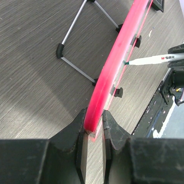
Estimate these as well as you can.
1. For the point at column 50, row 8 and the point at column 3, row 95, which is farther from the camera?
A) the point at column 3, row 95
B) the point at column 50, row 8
B) the point at column 50, row 8
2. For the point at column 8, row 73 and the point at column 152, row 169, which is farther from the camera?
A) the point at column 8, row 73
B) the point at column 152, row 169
A) the point at column 8, row 73
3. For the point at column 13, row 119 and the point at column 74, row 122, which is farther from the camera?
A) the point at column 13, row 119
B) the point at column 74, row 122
A) the point at column 13, row 119
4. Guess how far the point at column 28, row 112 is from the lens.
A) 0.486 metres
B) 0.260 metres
B) 0.260 metres
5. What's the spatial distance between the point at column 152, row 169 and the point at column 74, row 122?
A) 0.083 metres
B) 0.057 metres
A) 0.083 metres
